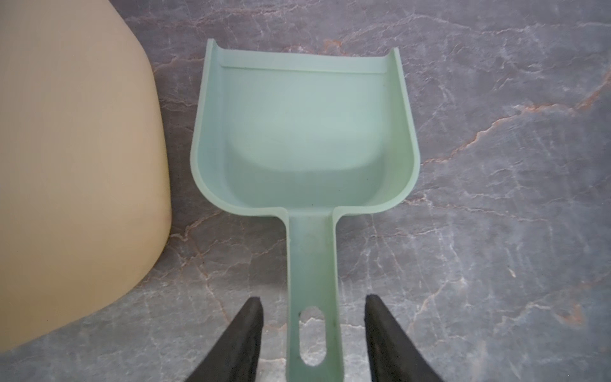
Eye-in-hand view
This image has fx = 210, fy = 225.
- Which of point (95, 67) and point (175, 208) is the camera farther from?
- Point (175, 208)
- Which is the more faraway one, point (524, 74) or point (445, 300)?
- Point (524, 74)
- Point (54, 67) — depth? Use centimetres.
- 7.7 cm
